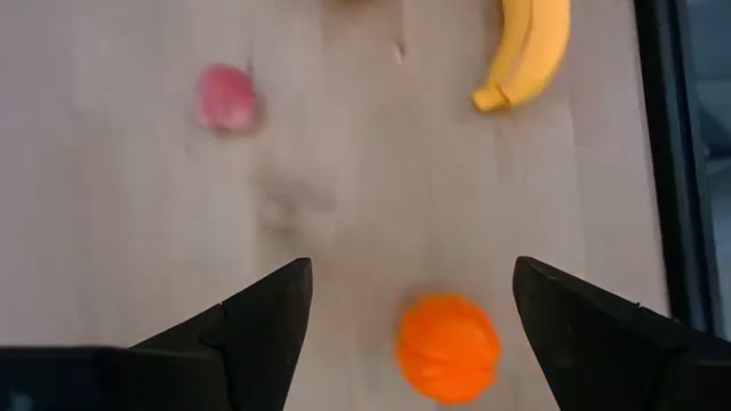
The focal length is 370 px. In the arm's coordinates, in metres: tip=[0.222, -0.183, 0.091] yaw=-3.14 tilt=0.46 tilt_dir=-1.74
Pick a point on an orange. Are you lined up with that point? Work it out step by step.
Orange: pixel (448, 346)
Where the gripper would land: (378, 263)
Gap right in the image ~ 0.029 m
Gap up in the image ~ -0.036 m
Image right, in the arm's axes = (cos(yaw), sin(yaw)) = (cos(-3.14), sin(-3.14)) = (-1.000, -0.002)
Image up, in the arm's axes = (-sin(yaw), cos(yaw)) = (0.002, -1.000)
Move = gap right * image right + gap up * image up = 0.029 * (-1.000, -0.002) + (-0.036) * (0.002, -1.000) = (-0.029, 0.036) m
Target = tip + move = (0.222, -0.183) + (-0.029, 0.036) = (0.193, -0.147) m
Distance to move = sqrt((-0.029)**2 + 0.036**2) = 0.046 m
Lined up (within 0.02 m)? 0.046 >= 0.02, so no
